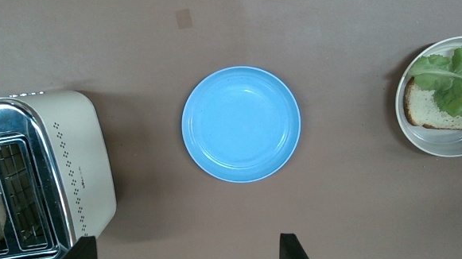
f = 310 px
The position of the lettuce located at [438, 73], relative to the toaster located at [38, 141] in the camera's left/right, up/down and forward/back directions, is 573 mm right, 103 mm up and 125 mm forward.
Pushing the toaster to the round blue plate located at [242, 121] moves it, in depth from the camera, farther
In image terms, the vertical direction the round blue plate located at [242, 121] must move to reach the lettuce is up.
